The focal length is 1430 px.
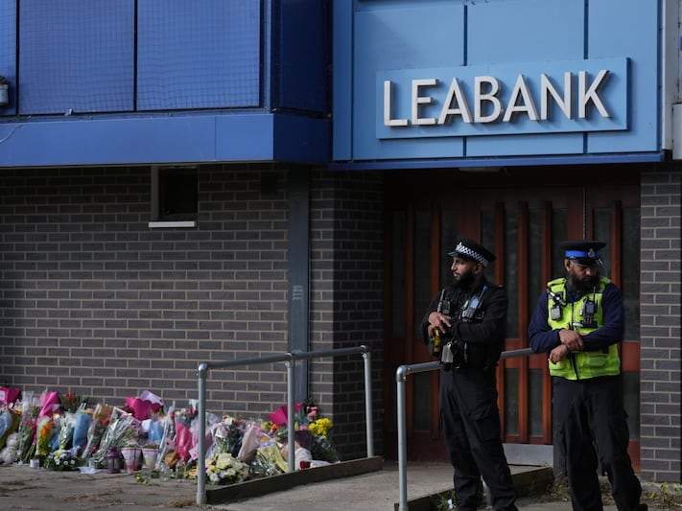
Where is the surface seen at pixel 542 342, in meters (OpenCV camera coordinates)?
(1.22, 0.53, 8.62)

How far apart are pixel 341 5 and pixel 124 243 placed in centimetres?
291

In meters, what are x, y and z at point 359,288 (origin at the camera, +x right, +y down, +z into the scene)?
(0.15, 0.28, 12.13)

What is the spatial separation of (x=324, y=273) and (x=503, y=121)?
1.97 metres

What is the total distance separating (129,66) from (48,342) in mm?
2829

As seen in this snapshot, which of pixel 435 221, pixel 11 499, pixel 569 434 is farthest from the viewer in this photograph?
pixel 435 221

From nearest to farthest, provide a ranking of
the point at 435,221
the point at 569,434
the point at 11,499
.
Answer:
1. the point at 569,434
2. the point at 11,499
3. the point at 435,221

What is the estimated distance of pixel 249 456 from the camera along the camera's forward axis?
429 inches

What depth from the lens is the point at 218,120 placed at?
37.4ft

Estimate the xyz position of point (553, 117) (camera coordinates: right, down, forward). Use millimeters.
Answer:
(1649, -1070, 11057)

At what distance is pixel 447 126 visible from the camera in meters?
11.4

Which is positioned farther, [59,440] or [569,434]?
[59,440]

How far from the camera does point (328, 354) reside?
11.1 metres

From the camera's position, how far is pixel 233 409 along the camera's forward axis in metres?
12.2

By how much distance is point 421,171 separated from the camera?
12.3m

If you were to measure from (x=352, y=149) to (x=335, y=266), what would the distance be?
3.20 ft

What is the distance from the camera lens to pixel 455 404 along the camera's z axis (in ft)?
29.0

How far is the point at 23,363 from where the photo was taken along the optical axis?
1320 cm

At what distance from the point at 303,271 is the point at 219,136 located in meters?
1.37

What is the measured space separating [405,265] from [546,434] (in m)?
1.93

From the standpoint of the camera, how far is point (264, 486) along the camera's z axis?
10302 mm

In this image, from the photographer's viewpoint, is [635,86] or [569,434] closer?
[569,434]
